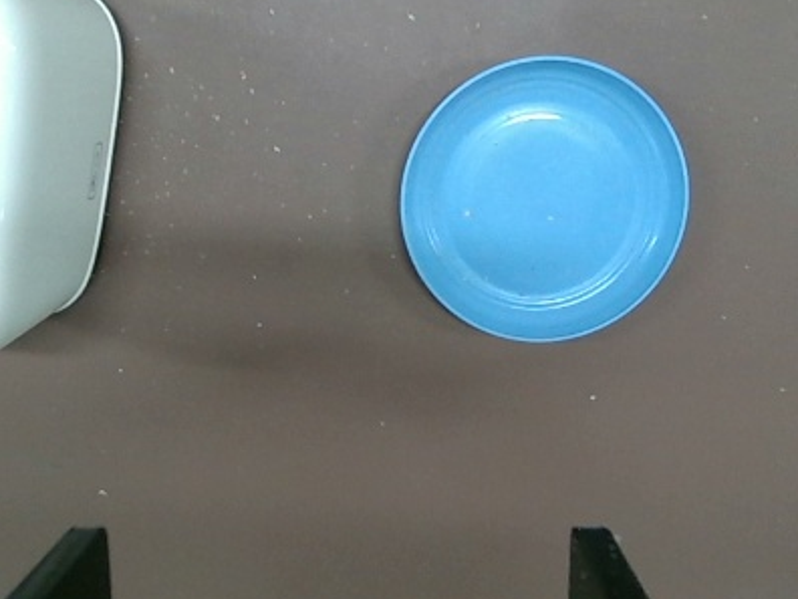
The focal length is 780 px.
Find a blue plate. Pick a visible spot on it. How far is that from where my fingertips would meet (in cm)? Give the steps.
Where the fingertips would meet: at (342, 544), depth ≈ 16.4 cm
Blue plate: at (543, 204), depth ≈ 55.2 cm
Forward = object depth - fingertip depth = 55.2 - 16.4 = 38.8 cm
Right of the fingertips ≈ 11.7 cm
Down from the fingertips ≈ -9.3 cm
Straight-line distance = sqrt(forward^2 + right^2 + down^2) = sqrt(38.8^2 + 11.7^2 + (-9.3)^2) = 41.6 cm
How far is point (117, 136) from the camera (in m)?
0.540
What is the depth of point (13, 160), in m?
0.390
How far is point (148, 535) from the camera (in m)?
0.605
